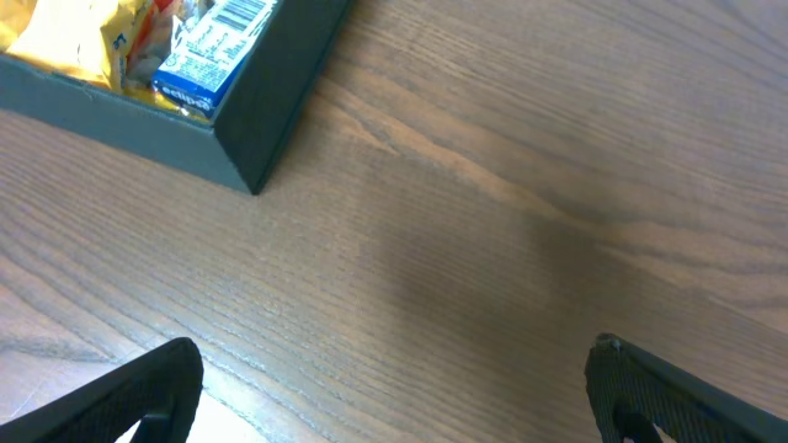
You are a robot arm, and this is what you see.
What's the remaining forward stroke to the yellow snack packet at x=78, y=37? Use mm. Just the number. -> 130
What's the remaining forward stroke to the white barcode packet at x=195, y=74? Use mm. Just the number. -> 130
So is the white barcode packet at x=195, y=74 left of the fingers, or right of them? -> left
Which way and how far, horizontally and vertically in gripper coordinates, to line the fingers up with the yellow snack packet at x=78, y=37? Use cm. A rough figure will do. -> left by 15; up by 7
